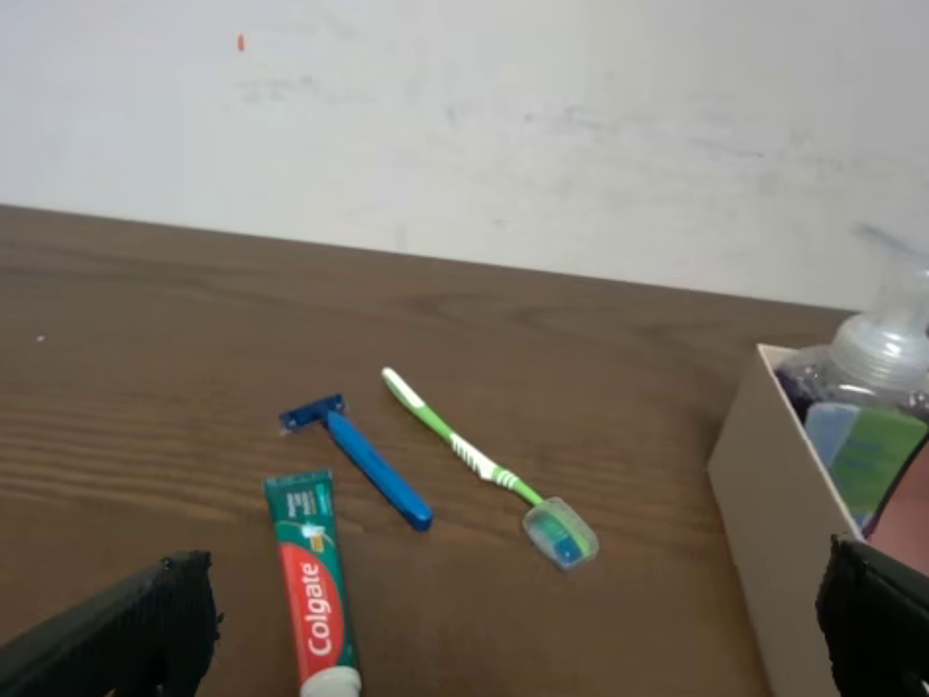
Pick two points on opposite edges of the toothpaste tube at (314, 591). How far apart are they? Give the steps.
Real size ≈ 2.4 cm
Endpoints: (287, 595), (345, 587)
Size in the image = sqrt((345 - 287)^2 + (595 - 587)^2) = 59 px
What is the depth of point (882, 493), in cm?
32.9
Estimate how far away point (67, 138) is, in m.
0.554
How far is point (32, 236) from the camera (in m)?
0.535
